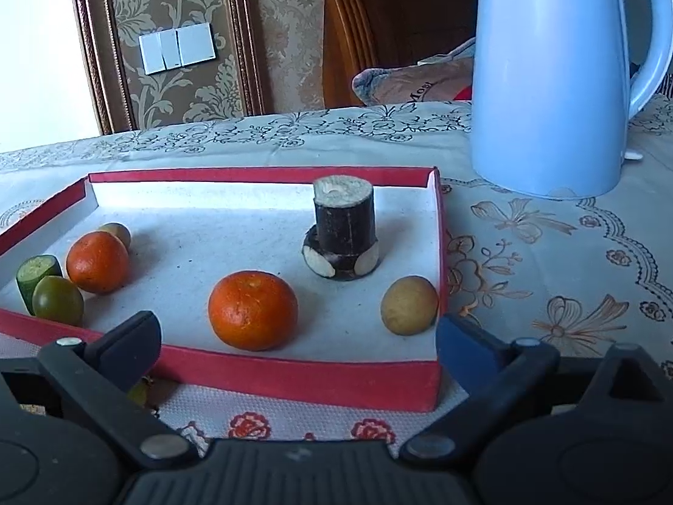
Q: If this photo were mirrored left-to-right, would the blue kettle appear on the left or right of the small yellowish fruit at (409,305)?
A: left
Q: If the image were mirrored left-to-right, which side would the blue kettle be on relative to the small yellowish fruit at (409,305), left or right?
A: left
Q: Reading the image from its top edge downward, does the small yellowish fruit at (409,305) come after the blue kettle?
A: yes
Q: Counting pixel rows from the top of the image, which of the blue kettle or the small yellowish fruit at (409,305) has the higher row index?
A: the small yellowish fruit
